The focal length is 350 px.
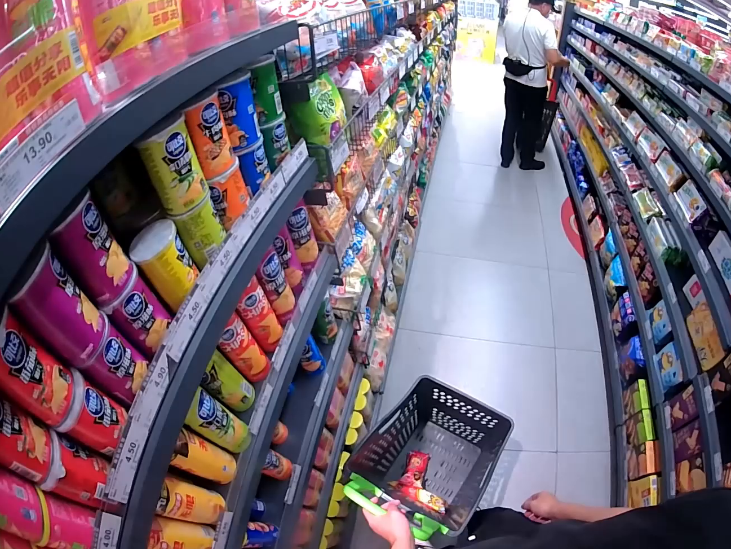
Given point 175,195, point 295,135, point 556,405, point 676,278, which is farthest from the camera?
point 556,405

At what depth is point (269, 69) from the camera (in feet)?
1.589

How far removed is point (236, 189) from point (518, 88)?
8.491 ft

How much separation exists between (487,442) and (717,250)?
1226mm

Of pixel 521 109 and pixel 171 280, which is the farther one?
pixel 521 109

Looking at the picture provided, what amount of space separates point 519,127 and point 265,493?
3031 mm

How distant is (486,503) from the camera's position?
46.44 inches

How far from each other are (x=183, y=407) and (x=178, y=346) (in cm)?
7.4

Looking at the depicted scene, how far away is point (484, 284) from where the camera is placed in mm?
1912

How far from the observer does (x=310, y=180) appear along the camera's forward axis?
646 mm

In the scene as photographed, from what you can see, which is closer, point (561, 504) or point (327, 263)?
point (561, 504)

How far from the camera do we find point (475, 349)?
1.702 metres

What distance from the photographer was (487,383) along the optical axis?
161.4cm

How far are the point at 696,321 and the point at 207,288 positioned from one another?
158.0 centimetres

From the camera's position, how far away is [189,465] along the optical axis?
409 mm

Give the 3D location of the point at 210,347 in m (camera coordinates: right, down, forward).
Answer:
(-0.206, 0.094, 0.415)

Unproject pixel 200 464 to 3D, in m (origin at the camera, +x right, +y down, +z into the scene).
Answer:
(-0.267, 0.284, 0.431)

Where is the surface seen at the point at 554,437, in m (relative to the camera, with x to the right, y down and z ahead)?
(0.880, 0.805, 1.361)

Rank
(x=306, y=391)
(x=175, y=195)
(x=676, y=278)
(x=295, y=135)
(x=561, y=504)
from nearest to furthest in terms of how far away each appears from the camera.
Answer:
(x=175, y=195), (x=561, y=504), (x=295, y=135), (x=306, y=391), (x=676, y=278)

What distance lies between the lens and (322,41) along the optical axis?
0.527 meters

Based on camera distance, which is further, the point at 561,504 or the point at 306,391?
the point at 306,391

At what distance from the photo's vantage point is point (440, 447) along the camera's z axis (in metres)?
1.339

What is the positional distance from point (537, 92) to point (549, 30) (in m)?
0.545
